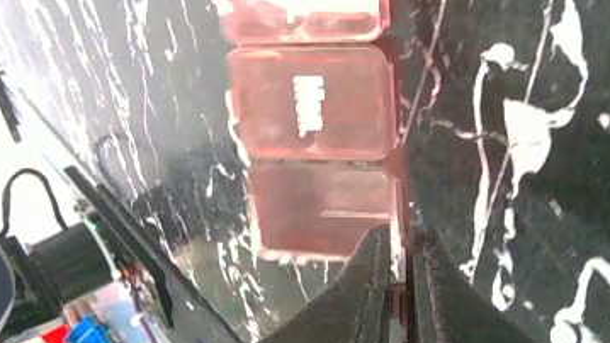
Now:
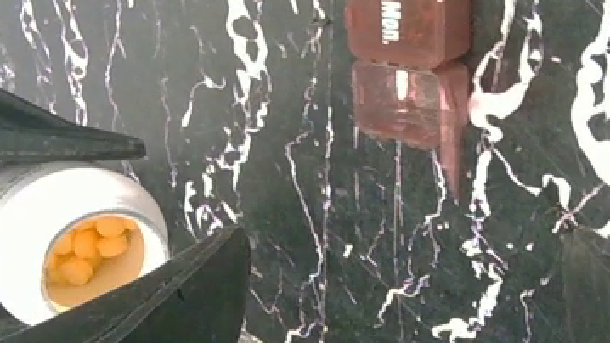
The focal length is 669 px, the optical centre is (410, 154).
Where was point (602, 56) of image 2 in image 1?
[576, 326]
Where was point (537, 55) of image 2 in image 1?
[510, 291]
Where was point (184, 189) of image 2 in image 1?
[217, 246]
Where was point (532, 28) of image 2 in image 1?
[503, 264]
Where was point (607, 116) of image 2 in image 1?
out of view
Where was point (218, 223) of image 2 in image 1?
[246, 287]
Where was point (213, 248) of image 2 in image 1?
on the gripper
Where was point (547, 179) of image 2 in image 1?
out of view
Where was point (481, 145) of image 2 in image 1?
out of view
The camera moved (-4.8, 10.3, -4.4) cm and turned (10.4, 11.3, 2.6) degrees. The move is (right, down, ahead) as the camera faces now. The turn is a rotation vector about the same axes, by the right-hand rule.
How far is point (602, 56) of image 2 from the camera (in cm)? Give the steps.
Same point in image 1: (576, 326)
Lens distortion: small
With the camera's turn undone = (576, 326) rotated by (-10.4, -11.3, -2.6) degrees = (457, 451)
Shift in y = 451 − 56 = 395 px
Pixels from centre = 451 − 154 = 297 px
Depth = (focal length × move down − pixels from centre × move ahead) / shift = (669 × 10.3 − 297 × (-4.4)) / 395 = (6890.7 − (-1306.8)) / 395 = 8197.5 / 395 = 20.8 cm
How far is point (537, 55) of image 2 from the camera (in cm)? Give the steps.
Same point in image 1: (510, 291)
Lens distortion: small
With the camera's turn undone = (510, 291) rotated by (-10.4, -11.3, -2.6) degrees = (388, 420)
Shift in y = 420 − 55 = 365 px
Pixels from centre = 420 − 154 = 266 px
Depth = (focal length × move down − pixels from centre × move ahead) / shift = (669 × 10.3 − 266 × (-4.4)) / 365 = (6890.7 − (-1170.4)) / 365 = 8061.1 / 365 = 22.1 cm
